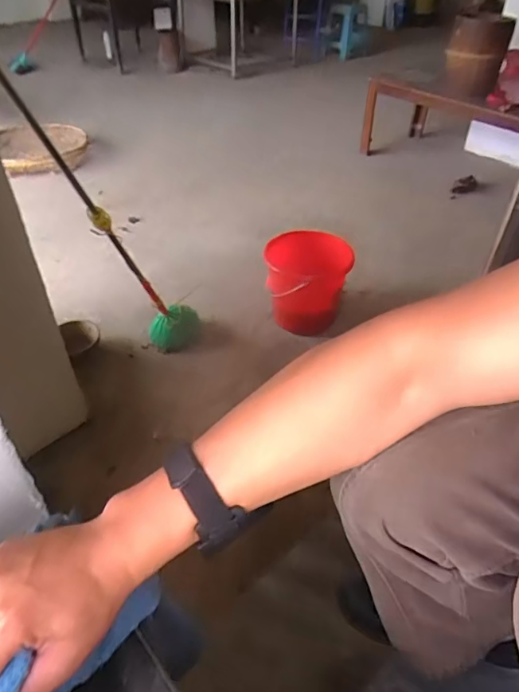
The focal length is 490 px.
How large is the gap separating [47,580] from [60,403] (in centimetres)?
109.1

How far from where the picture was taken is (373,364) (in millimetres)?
311

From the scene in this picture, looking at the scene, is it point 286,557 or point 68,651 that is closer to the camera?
point 68,651

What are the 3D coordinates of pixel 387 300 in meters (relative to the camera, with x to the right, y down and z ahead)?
(0.483, -0.172, 1.838)

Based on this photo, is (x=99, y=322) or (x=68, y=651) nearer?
(x=68, y=651)

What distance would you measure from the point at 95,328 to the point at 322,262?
0.81 m

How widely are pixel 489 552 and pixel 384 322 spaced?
174mm

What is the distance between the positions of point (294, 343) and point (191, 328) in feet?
1.26

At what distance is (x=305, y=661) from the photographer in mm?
840

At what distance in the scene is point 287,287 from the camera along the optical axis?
5.292 feet

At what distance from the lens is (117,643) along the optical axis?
1.246ft

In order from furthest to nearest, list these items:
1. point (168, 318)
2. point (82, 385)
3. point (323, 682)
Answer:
point (168, 318)
point (82, 385)
point (323, 682)

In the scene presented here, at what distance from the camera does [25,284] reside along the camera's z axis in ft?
3.64

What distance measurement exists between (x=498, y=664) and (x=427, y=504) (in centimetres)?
49.8

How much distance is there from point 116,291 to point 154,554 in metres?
1.51

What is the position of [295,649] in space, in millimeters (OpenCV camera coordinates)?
(63, 530, 849)

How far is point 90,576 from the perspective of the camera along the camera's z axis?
313mm

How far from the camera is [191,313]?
1667 millimetres

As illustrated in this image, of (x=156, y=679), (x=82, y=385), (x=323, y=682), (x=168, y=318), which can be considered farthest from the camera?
(x=168, y=318)

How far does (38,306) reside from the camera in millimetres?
1164

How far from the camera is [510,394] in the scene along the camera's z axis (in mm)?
281

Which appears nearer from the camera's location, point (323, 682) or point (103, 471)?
point (323, 682)

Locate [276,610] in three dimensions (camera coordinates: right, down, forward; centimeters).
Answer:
(3.1, 47.8, 87.7)
